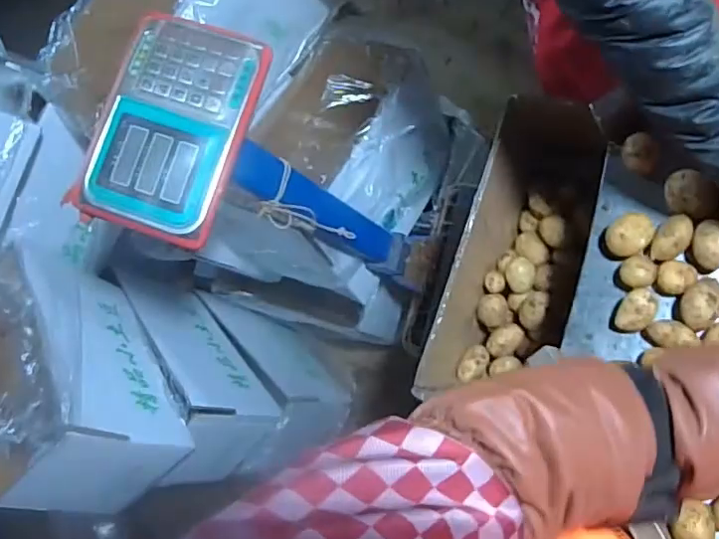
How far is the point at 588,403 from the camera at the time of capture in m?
0.324

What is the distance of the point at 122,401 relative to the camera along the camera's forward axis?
0.901 m

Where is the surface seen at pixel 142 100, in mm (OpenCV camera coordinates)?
(-237, -182, 620)

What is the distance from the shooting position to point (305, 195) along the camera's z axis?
943 mm

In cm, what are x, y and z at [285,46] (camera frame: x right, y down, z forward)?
(-12.9, -39.0, 101.9)

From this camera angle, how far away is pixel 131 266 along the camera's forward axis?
4.020ft

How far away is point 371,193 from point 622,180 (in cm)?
48.6

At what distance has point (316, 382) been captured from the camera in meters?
1.436

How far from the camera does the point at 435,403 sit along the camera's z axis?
0.331 m

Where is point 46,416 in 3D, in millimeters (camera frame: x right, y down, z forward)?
(-435, 217, 766)

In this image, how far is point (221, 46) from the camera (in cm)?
63.9

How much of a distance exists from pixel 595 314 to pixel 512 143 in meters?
0.330

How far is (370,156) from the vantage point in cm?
100.4

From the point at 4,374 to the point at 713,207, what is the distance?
1142mm

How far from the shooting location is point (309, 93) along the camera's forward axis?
1163mm
